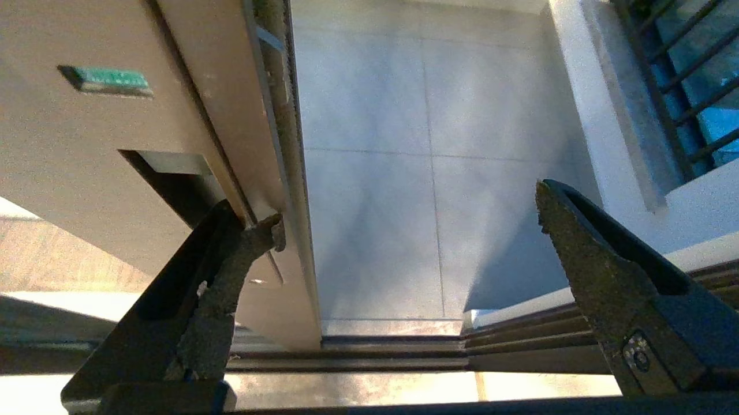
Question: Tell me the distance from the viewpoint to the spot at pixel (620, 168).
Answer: 1.27 metres

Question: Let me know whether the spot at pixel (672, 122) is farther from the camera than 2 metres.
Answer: No

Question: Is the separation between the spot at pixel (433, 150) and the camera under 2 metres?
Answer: Yes

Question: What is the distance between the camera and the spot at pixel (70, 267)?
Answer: 1.14 metres

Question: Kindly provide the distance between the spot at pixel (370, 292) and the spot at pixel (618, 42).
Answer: 1.25 metres

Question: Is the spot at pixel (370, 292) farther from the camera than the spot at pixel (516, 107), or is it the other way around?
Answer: The spot at pixel (516, 107)

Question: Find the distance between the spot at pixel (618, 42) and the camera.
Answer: 1.31 metres

